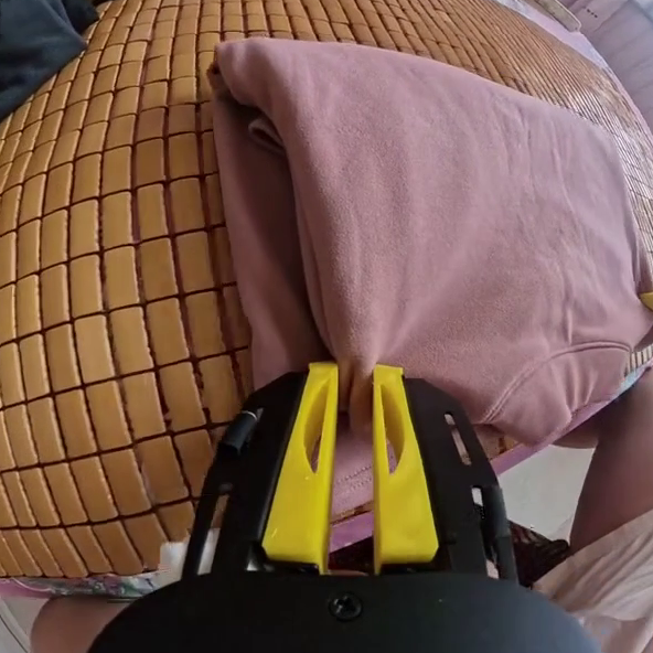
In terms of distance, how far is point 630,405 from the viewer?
1.017 feet

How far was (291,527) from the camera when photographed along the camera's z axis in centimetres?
6.1

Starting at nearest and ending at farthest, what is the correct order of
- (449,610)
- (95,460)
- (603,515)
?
(449,610), (95,460), (603,515)

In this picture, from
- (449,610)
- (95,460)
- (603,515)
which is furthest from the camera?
(603,515)

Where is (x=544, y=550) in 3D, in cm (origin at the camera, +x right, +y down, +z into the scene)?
(27.2, 27.9, 25.8)

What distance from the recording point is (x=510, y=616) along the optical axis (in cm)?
3.3

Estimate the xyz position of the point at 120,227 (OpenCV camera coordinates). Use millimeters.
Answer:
(-137, -68, 179)

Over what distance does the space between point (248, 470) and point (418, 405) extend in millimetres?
57

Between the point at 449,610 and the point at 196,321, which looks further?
the point at 196,321

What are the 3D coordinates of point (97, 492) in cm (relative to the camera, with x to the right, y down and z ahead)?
(-14.6, 9.6, 14.5)

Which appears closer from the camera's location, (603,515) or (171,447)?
(171,447)

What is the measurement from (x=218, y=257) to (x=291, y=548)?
17.4 centimetres

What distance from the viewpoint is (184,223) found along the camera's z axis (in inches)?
7.44

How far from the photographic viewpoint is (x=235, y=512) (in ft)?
0.208

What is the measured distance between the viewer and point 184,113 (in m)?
0.203

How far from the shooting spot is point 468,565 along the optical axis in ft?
0.157

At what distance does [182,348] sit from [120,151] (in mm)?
160

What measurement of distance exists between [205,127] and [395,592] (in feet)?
0.918

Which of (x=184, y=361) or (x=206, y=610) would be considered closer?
(x=206, y=610)

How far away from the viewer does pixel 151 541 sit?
0.482 feet

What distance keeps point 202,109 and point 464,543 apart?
11.85 inches

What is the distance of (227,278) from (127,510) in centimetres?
15.8

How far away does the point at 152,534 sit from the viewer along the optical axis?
5.83 inches
